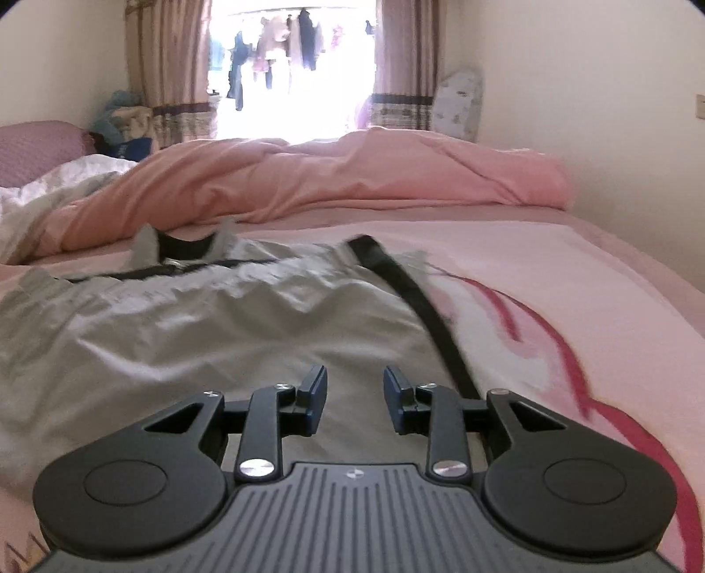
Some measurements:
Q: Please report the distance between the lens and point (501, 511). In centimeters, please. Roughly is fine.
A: Roughly 4 cm from the viewpoint.
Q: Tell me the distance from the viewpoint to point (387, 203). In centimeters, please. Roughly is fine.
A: Close to 66 cm.
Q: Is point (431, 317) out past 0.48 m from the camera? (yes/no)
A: no
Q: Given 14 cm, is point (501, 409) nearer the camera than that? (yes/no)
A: yes
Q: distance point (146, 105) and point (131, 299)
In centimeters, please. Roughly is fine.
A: ~252 cm
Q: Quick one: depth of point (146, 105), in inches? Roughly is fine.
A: That's 71 in.
